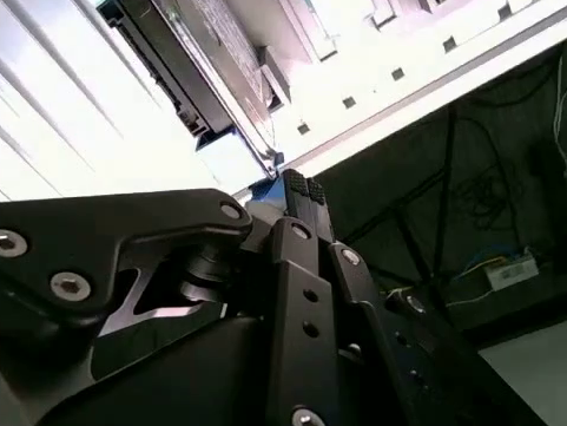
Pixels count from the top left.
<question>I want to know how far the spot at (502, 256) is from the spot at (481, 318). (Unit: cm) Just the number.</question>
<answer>27.4</answer>
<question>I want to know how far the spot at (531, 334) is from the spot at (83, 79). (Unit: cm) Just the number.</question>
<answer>153.4</answer>
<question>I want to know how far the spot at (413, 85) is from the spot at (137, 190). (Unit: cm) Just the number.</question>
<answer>23.7</answer>
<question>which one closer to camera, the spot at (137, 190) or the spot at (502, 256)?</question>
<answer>spot at (137, 190)</answer>
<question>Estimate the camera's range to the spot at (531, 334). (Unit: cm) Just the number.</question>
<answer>146.7</answer>
